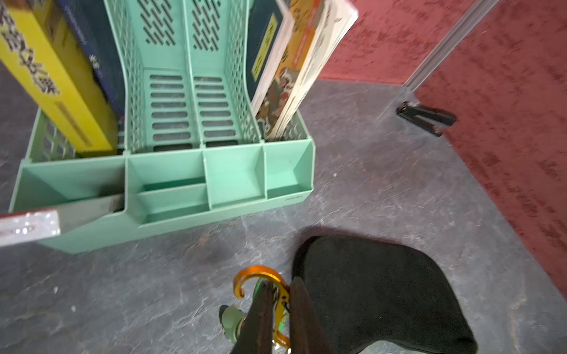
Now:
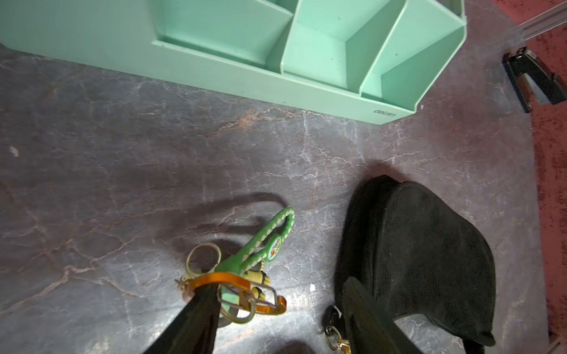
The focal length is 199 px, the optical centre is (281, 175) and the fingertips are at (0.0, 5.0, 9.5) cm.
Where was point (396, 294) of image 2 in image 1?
[347, 330]
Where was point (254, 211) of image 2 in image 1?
[217, 298]
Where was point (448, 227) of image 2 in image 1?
[378, 256]
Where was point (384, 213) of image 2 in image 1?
[304, 267]
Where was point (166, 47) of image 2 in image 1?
[145, 226]
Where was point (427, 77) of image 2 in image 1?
[309, 168]
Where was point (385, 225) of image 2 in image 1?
[309, 276]
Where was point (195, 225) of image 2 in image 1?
[178, 321]
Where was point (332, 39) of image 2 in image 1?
[246, 172]
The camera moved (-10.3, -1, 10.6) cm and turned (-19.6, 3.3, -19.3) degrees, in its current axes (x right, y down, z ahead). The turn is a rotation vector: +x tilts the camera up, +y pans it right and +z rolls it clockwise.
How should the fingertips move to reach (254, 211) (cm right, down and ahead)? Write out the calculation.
Same point in image 1: (217, 298)
Lens distortion: small
Corrected for the turn = (217, 298) rotated by (19.6, -3.3, 19.3) degrees = (189, 195)
Shift in x = 189 - 254 = -65 px
Pixels from centre = 189 - 281 = -92 px
Depth = (focal length * move right - pixels from centre * move ahead) / shift = (199 * (-10.3) - (-92) * 10.6) / (-65) = (-2049.7 - (-975.2)) / (-65) = -1074.5 / (-65) = 16.5 cm
Right of the camera: about -2.3 cm
Down from the camera: about 2.8 cm
Offset = (right, down, depth) - fingertips = (-2.3, 2.8, 16.5) - (0.0, 5.0, 9.5) = (-2.3, -2.2, 7.0) cm
Would closing now pinch that exact spot? no
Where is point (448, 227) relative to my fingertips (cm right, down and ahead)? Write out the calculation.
Same point in image 1: (378, 256)
Lens distortion: small
Corrected for the turn = (378, 256) rotated by (19.6, -3.3, 19.3) degrees = (338, 206)
Shift in x = 338 - 448 = -110 px
Pixels from centre = 338 - 281 = 57 px
Depth = (focal length * move right - pixels from centre * move ahead) / shift = (199 * (-10.3) - 57 * 10.6) / (-110) = (-2049.7 - 604.2) / (-110) = -2653.9 / (-110) = 24.1 cm
Right of the camera: about 20.3 cm
Down from the camera: about 5.9 cm
Offset = (right, down, depth) - fingertips = (20.3, 5.9, 24.1) - (0.0, 5.0, 9.5) = (20.3, 0.9, 14.6) cm
Would closing now pinch that exact spot? no
